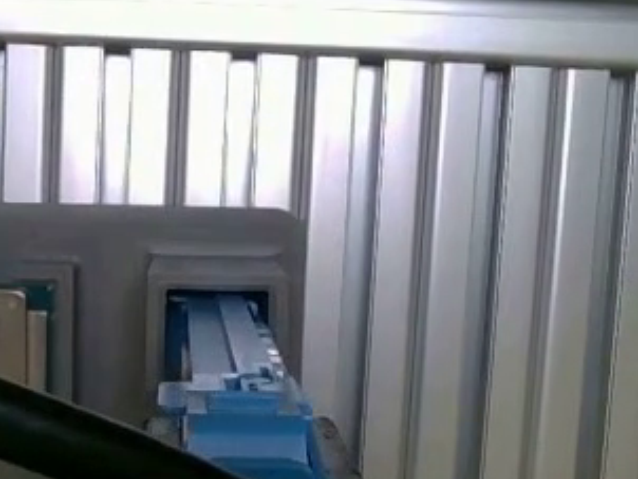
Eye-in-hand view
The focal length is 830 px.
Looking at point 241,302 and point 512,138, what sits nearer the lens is point 241,302.
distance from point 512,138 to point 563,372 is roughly 78 millimeters
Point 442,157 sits 274 millimeters from the camera.
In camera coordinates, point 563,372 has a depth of 287 millimeters.
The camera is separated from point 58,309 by 240 millimeters.
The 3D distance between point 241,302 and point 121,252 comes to 54 millimeters.
